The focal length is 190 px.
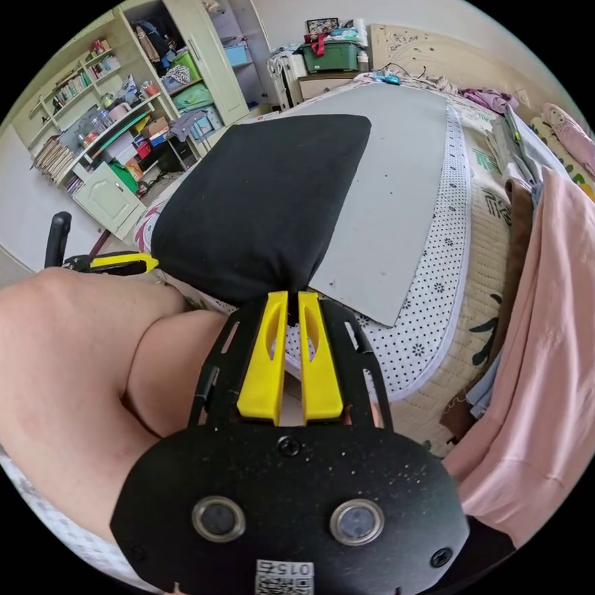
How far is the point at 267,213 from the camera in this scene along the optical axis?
0.603ft

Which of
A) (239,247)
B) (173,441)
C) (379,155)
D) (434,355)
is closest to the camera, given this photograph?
(173,441)

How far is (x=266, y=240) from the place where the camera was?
0.166 metres

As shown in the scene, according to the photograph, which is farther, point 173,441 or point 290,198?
point 290,198

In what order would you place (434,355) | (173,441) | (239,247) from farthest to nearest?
1. (239,247)
2. (434,355)
3. (173,441)

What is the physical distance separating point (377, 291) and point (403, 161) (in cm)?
23.1

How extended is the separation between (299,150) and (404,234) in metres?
0.188

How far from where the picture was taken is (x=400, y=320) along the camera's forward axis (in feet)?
0.456

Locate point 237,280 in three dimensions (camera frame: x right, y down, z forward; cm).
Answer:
(-5.6, -1.6, 17.2)

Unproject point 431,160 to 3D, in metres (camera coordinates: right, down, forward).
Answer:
(0.218, -0.222, 0.218)

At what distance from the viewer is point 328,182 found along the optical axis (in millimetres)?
184

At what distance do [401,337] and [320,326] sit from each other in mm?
84

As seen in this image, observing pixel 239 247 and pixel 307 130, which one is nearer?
pixel 239 247

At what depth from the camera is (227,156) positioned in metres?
0.262

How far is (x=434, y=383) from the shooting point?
0.126m

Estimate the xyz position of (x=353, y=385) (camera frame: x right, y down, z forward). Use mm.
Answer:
(21, 33, 66)

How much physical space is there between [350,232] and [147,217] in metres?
0.390

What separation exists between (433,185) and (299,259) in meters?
0.220

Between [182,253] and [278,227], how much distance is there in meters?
0.129

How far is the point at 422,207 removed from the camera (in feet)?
0.590

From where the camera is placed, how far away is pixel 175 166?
4.555ft

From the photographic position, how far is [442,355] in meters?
0.125

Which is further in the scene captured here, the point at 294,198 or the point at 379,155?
the point at 379,155
